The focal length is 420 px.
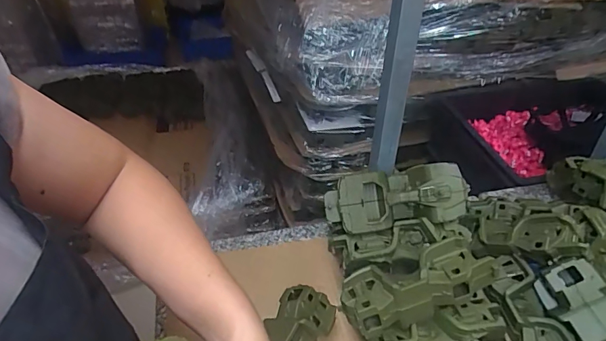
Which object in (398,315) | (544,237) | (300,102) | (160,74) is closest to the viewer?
(398,315)

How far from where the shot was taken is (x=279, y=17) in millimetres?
1182

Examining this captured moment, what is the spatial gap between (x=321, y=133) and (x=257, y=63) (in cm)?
42.4

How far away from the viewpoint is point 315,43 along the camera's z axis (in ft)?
3.42

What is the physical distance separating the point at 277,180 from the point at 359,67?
1.847 feet

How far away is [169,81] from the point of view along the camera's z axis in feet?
7.11

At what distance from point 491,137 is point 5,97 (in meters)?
1.04

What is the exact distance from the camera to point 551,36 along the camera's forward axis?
1099mm

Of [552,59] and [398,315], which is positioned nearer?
[398,315]

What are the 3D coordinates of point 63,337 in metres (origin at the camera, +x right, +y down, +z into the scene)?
(-0.115, 0.080, 0.203)

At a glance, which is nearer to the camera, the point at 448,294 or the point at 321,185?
the point at 448,294

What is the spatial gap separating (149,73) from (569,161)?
201.0 centimetres

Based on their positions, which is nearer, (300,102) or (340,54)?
(340,54)

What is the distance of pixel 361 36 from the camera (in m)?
1.04

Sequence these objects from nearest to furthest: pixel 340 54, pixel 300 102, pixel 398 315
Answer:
pixel 398 315 < pixel 340 54 < pixel 300 102

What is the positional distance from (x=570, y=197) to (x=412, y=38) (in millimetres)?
405

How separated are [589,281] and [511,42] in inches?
29.50

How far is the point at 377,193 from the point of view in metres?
0.57

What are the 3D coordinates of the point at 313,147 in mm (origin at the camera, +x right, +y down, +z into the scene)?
(30, -64, 1167)

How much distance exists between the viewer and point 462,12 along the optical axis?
103.1cm

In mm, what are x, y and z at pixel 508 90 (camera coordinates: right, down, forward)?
(561, -219, 1152)

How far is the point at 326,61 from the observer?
1057mm

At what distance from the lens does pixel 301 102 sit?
1.15 m
